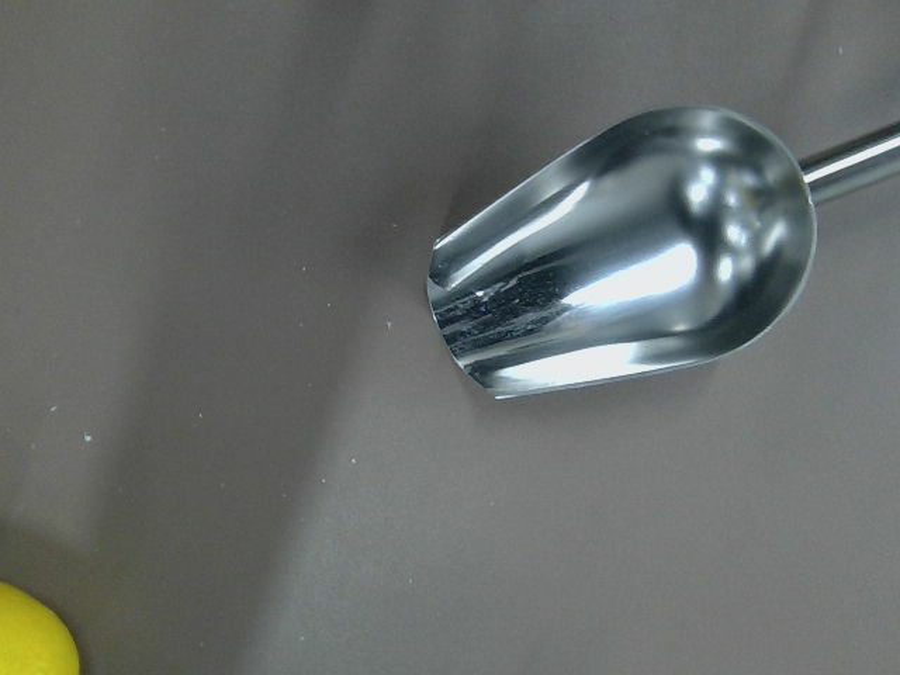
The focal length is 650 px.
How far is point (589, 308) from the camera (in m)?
0.265
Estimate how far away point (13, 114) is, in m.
0.275
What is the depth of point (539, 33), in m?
0.272
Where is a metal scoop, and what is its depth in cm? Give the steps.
Position in the image: (651, 252)
Edges: (647, 113), (690, 364)
Apparent size = sqrt((690 - 647)^2 + (364 - 113)^2) = 255 px
Actual size ≈ 9.7 cm
Depth = focal length * actual size / apparent size = 650 * 9.7 / 255 = 24.7 cm
